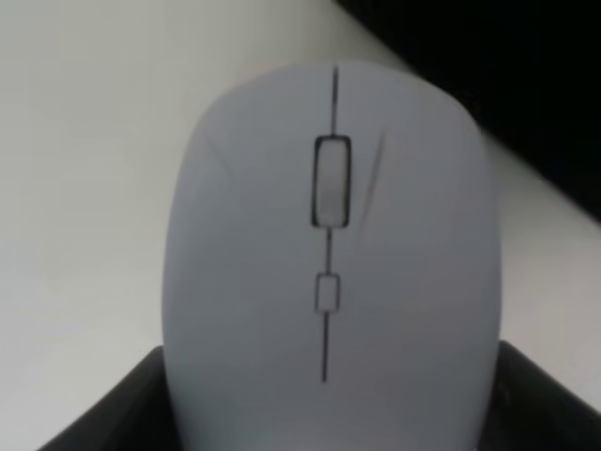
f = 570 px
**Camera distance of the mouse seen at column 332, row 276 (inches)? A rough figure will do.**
The camera is 4 in from the mouse seen at column 332, row 276.

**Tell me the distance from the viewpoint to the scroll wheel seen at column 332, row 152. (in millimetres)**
About 100 mm.

